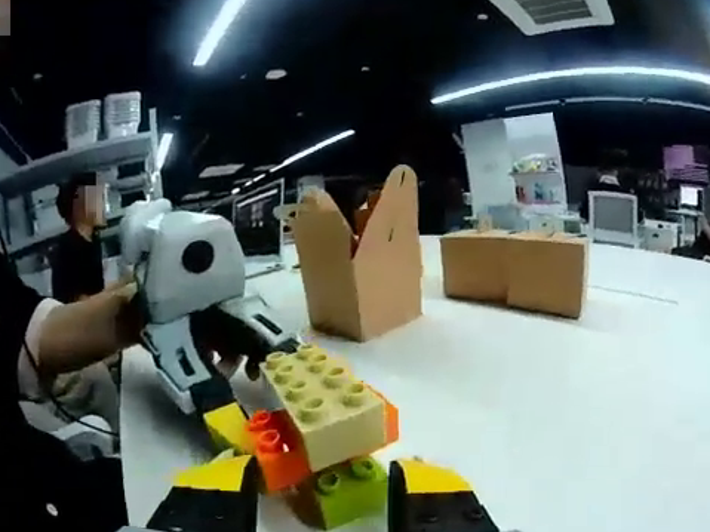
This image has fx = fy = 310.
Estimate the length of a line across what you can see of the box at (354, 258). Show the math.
Real span ≈ 13.3 cm
Opposite edges: (301, 269), (420, 246)
Span in the image = √((420 − 301)² + (269 − 246)²) = 121 px
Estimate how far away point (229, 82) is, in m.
2.624
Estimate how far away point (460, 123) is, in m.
4.356
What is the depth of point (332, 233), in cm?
28.5
